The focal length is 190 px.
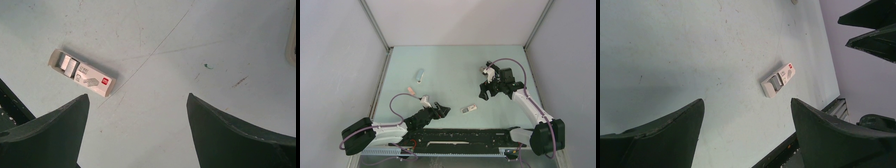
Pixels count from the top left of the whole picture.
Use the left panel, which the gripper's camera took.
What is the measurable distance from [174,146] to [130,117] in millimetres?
77

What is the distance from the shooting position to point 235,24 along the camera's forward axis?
24.1 centimetres

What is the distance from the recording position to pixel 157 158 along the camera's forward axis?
0.278 m

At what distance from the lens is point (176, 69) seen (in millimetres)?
258

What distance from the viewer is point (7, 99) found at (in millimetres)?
304

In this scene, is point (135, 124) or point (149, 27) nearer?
point (149, 27)

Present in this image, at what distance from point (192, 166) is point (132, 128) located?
102mm

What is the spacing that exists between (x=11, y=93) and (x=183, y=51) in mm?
292

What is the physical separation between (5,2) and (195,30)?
300 mm

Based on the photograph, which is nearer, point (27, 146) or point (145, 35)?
point (27, 146)

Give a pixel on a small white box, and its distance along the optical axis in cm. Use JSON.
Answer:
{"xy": [84, 74], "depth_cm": 25.6}

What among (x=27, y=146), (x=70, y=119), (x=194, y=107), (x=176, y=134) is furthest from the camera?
(x=176, y=134)

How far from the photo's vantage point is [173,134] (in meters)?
0.270

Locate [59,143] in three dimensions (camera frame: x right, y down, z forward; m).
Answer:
(-0.045, 0.030, 0.092)

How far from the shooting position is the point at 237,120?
0.095 metres

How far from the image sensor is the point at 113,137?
0.283m

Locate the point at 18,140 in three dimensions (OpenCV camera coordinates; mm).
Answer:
(-45, 19, 62)

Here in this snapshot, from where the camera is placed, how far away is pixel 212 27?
9.65 inches
